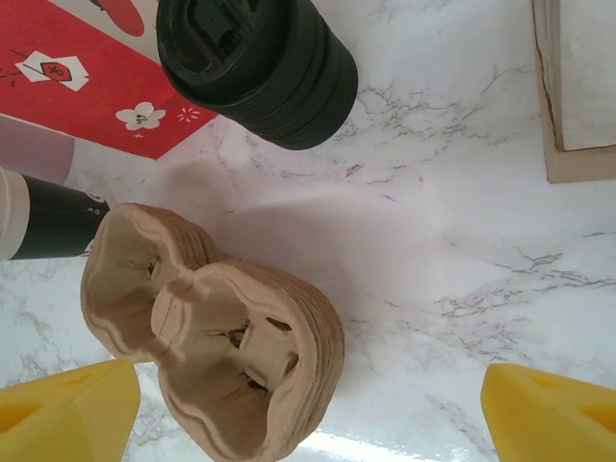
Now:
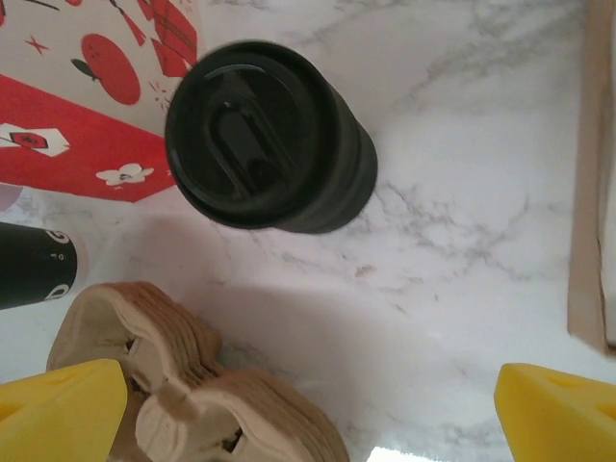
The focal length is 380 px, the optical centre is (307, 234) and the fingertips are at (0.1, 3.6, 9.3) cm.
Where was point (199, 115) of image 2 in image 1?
[180, 9]
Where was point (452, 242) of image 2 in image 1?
[430, 124]
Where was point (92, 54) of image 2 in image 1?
out of view
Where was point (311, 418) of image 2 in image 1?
[302, 287]
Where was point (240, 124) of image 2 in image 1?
[211, 8]
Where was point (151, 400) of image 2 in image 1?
[162, 290]
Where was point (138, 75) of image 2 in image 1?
[139, 12]
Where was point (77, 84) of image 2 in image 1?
[87, 9]
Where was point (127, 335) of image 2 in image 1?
[148, 260]
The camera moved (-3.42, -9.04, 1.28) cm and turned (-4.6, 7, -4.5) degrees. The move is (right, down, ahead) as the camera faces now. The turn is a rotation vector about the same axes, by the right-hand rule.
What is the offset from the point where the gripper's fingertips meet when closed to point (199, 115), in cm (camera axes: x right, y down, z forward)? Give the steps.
In image 1: (180, 9)
Lens distortion: small
Without the rotation = (180, 9) rotated by (4.6, -7, 4.5) degrees = (139, -60)
Disparity in y = -60 - 115 = -175 px
Pixels from centre = -60 - 234 = -294 px
Depth = (focal length * move down - pixels from centre * move ahead) / disparity = (380 * (-9.04) - (-294) * 1.28) / (-175) = (-3435.2 - (-376.32)) / (-175) = -3058.88 / (-175) = 17.5 cm
Right of the camera = (x - centre x) * depth / focal length = (199 - 307) * 17.5 / 380 = -5.0 cm
Down from the camera = (y - centre y) * depth / focal length = (115 - 234) * 17.5 / 380 = -5.5 cm
Offset = (right, down, depth) - fingertips = (-5.0, -5.5, 17.5) - (0.1, 3.6, 9.3) = (-5.1, -9.1, 8.2) cm
Between the fingers? no
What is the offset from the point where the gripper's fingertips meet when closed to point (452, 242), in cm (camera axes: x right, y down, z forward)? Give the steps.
In image 1: (430, 124)
Lens distortion: small
Without the rotation = (430, 124) rotated by (4.6, -7, 4.5) degrees = (392, 103)
Disparity in y = 103 - 242 = -139 px
Pixels from centre = 103 - 234 = -131 px
Depth = (focal length * move down - pixels from centre * move ahead) / disparity = (380 * (-9.04) - (-131) * 1.28) / (-139) = (-3435.2 - (-167.68)) / (-139) = -3267.52 / (-139) = 23.5 cm
Right of the camera = (x - centre x) * depth / focal length = (452 - 307) * 23.5 / 380 = 9.0 cm
Down from the camera = (y - centre y) * depth / focal length = (242 - 234) * 23.5 / 380 = 0.5 cm
Offset = (right, down, depth) - fingertips = (9.0, 0.5, 23.5) - (0.1, 3.6, 9.3) = (8.9, -3.1, 14.2) cm
Between the fingers? no
